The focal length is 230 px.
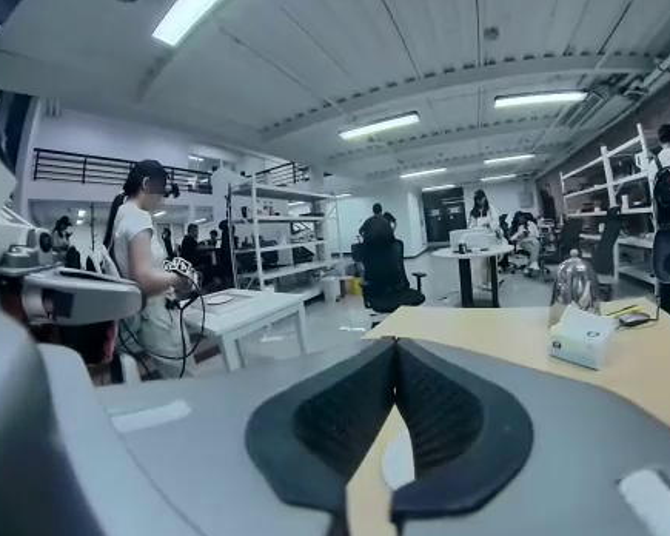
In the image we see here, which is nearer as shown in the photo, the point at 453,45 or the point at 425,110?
the point at 453,45

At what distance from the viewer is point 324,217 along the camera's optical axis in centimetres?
407.8

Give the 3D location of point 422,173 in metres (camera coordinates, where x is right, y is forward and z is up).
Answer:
(1.885, 4.553, 2.078)

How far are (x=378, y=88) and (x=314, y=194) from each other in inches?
81.06

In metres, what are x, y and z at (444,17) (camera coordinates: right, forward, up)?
(0.781, 1.098, 2.081)

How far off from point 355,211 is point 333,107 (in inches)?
117.07

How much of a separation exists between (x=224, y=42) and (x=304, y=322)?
8.073 ft

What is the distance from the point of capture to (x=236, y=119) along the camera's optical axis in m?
3.00

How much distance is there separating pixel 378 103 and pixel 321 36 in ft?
3.68

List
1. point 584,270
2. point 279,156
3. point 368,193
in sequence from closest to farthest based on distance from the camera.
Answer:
point 584,270 → point 279,156 → point 368,193

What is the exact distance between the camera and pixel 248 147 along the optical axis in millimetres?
3586

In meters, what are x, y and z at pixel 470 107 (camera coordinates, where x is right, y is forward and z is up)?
(1.948, 2.536, 2.408)

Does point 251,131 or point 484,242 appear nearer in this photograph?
point 484,242

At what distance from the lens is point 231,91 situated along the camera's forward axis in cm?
231.6

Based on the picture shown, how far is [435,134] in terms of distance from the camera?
3647 mm

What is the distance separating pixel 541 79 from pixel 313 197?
4086mm

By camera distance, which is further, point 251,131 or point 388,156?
point 388,156

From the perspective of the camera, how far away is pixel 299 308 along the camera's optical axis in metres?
1.44

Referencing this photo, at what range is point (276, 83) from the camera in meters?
2.23

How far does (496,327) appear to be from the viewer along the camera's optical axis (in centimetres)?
63.8

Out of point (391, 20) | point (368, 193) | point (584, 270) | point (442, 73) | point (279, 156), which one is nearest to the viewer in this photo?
point (584, 270)

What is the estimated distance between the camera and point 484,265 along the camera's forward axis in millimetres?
3125

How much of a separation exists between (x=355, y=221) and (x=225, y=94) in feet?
12.64
